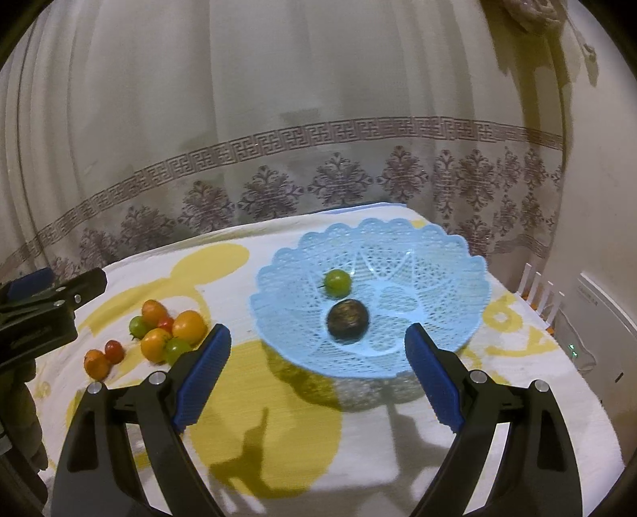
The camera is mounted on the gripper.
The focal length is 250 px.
<question>How far off is point <386, 225> from whoever took this picture? In m, please. A rough figure will do. Answer in a sentence.</question>
<answer>Seen from the camera, point <386, 225> lies at a depth of 0.29 m.</answer>
<question>Depth to point <407, 88>, please. In m, please. A rough figure will do. Answer in a sentence.</question>
<answer>From the lens, point <407, 88> is about 0.43 m away.</answer>
<question>Compute the depth of point <284, 119> in camera coordinates. In m, please. A rough figure will do. Answer in a sentence.</question>
<answer>The estimated depth of point <284, 119> from the camera is 0.44 m.</answer>
<question>What depth would a depth sensor at the camera report for point <111, 215>? In m, please. A rough figure will do. Answer in a sentence.</question>
<answer>The scene depth at point <111, 215> is 0.45 m.</answer>
<question>Let me know whether point <220, 450> is farther from the camera than 0.076 m. Write 1 for yes and 0 for no.</question>
<answer>1</answer>
<question>Need the farther of point <337, 177> and point <363, 258> from the camera. Answer in a sentence.</question>
<answer>Out of point <337, 177> and point <363, 258>, the one further from the camera is point <337, 177>.</answer>
<question>Find the distance between point <111, 215> and point <337, 177>. In m, please. A rough figure will do. Answer in a sentence.</question>
<answer>The actual distance between point <111, 215> and point <337, 177> is close to 0.57 m.</answer>
